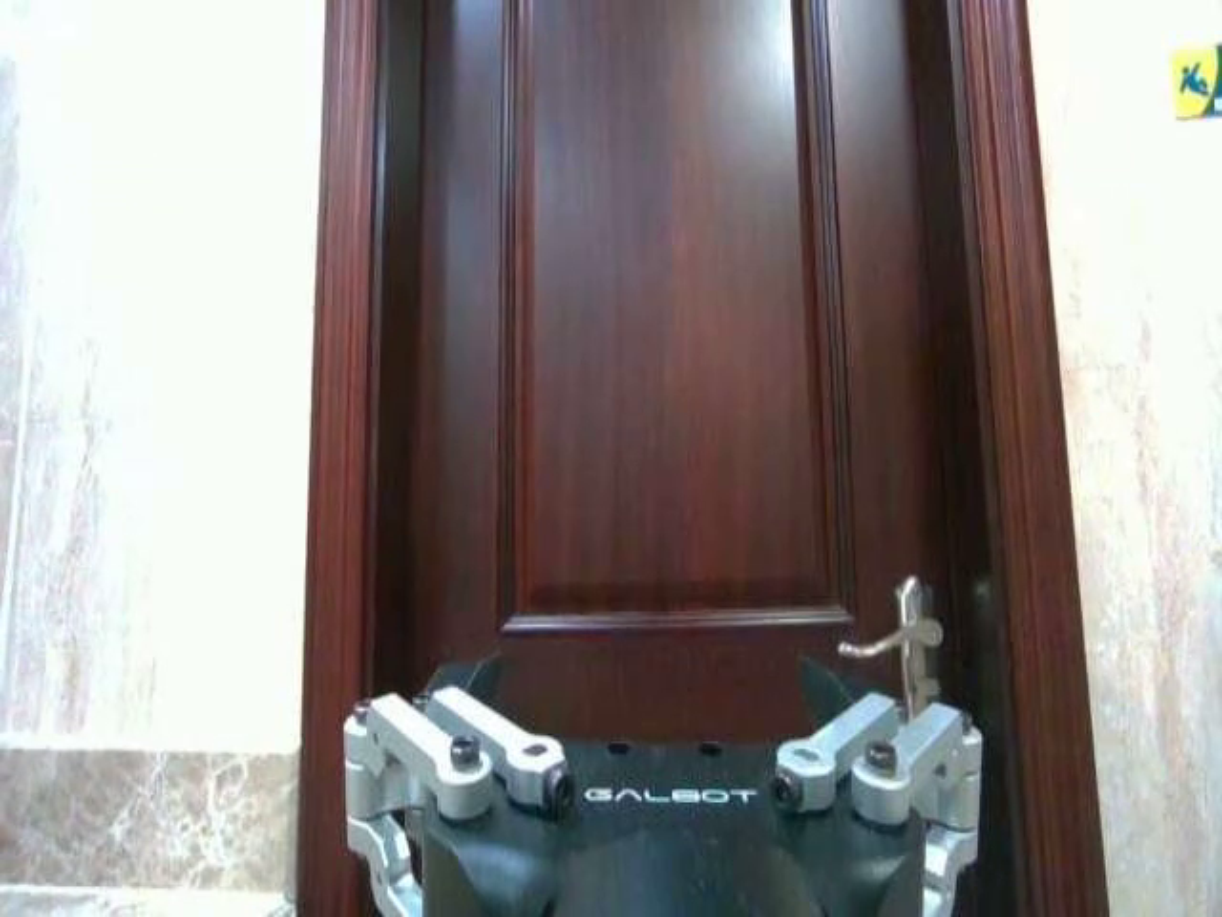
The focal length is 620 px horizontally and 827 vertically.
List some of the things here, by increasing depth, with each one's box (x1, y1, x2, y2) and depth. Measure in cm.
silver door handle: [838, 577, 943, 722], 70.5 cm
brown wooden door: [382, 0, 947, 739], 81.1 cm

